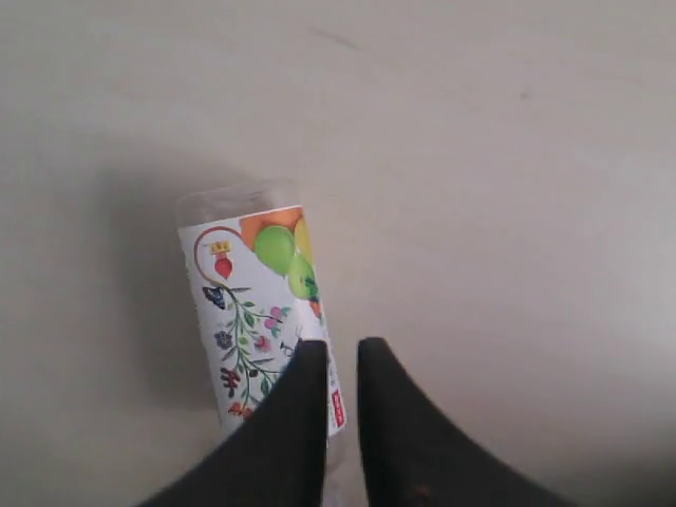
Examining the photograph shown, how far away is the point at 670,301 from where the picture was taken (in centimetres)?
33.2

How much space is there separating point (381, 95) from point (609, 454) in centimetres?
26.6

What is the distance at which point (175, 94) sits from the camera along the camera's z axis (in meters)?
0.311

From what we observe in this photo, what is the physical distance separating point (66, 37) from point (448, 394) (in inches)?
12.28

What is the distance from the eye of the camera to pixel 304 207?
316 millimetres

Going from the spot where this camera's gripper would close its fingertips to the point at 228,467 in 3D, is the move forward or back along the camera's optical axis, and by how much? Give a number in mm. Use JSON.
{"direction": "back", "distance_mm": 51}

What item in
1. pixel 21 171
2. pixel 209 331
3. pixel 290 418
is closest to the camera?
pixel 290 418

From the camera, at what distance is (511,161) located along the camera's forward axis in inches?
12.78

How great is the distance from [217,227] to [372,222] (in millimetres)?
108

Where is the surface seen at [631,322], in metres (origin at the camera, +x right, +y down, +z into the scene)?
(0.185, 0.057, 0.331)

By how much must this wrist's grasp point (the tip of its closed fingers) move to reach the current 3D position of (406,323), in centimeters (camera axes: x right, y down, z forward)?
(4.1, 2.2, 20.0)

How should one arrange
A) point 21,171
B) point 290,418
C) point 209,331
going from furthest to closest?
point 21,171
point 209,331
point 290,418

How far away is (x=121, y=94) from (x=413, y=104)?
0.571ft

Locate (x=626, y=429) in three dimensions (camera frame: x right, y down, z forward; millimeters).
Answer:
(183, 124, 331)

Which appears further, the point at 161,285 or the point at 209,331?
the point at 161,285

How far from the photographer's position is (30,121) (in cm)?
30.5

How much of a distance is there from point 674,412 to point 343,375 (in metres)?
0.213

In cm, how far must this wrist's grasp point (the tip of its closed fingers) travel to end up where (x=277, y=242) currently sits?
13.3

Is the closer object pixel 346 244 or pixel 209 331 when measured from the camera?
pixel 209 331

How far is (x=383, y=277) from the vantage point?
1.046ft

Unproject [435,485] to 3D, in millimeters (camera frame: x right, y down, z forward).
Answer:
(13, 33, 68)

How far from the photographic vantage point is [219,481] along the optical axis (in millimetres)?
69

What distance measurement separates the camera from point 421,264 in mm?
320

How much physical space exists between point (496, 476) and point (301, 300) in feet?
0.611

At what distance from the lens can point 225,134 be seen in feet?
1.025

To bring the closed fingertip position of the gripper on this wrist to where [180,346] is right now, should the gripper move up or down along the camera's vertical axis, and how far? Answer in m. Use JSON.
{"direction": "down", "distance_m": 0.034}

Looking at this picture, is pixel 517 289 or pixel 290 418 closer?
pixel 290 418
